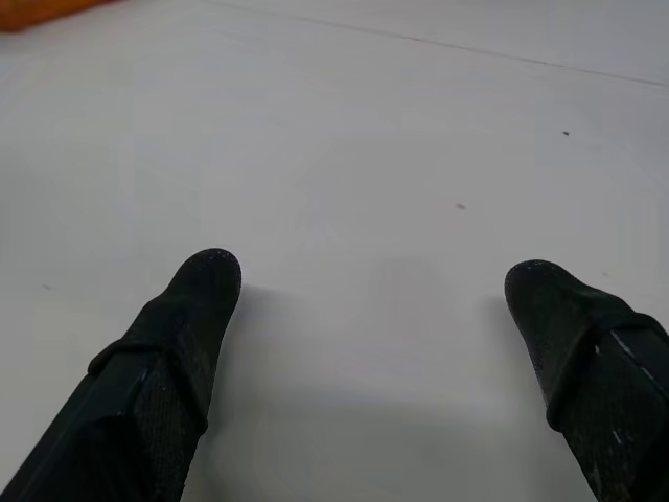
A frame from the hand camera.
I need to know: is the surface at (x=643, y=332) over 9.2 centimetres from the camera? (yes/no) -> no
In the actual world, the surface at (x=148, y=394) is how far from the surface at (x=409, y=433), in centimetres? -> 5.5 centimetres
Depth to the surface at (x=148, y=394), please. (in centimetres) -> 6.1 centimetres
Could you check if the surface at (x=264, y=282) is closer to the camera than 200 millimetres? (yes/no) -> yes
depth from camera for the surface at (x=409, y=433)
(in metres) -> 0.089 metres
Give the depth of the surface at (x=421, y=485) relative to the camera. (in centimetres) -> 8.2 centimetres
